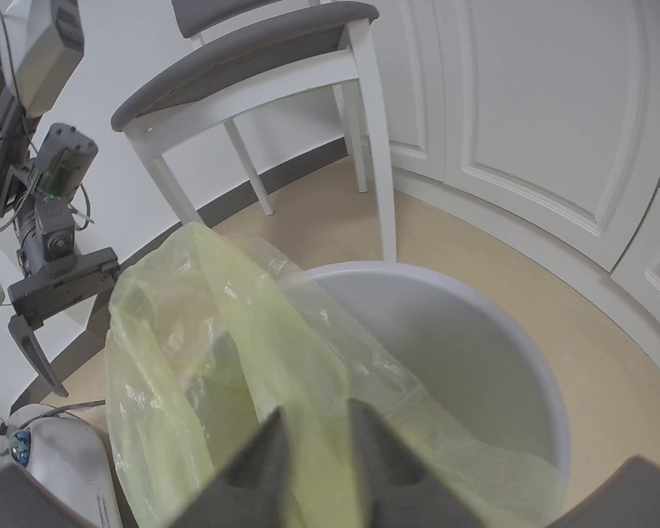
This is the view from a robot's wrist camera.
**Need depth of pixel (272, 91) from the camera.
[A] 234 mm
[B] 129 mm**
A

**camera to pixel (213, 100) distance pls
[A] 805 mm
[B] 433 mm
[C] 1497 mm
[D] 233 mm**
D

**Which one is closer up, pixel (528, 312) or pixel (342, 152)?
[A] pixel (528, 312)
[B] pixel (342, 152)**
A

